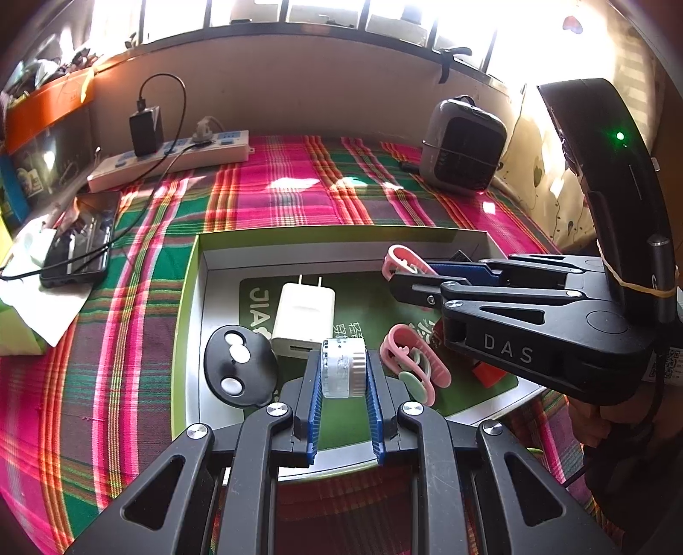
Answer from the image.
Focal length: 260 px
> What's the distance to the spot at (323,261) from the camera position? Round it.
19 cm
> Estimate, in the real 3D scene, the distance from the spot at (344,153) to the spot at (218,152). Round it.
19 cm
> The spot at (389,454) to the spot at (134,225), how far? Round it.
28 cm
